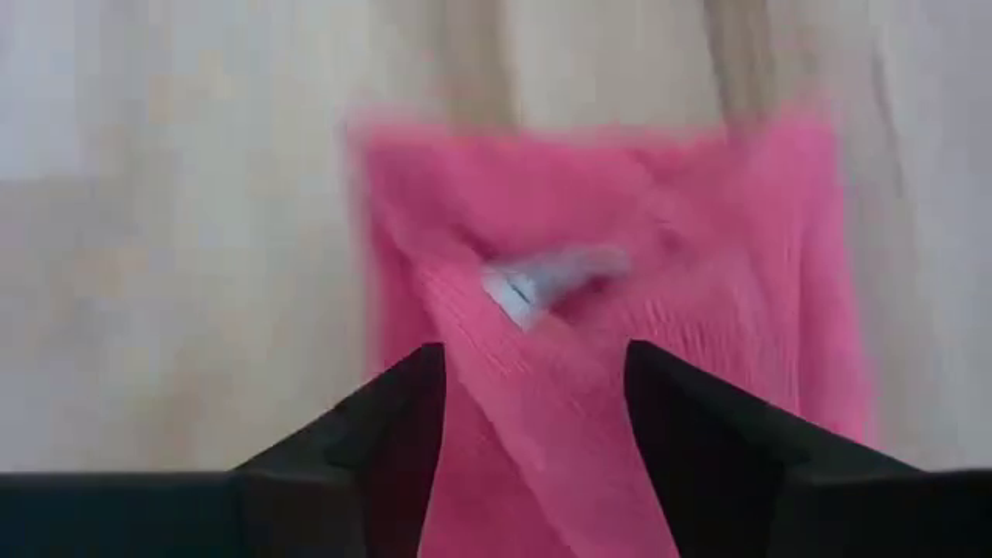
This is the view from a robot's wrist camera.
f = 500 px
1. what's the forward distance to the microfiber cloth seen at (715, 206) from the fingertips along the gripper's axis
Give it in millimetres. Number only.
54
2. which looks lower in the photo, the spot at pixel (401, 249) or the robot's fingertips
the robot's fingertips
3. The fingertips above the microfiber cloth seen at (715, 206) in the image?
no
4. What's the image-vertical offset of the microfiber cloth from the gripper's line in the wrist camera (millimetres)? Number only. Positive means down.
-24
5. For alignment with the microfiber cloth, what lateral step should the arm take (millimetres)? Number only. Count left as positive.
-57
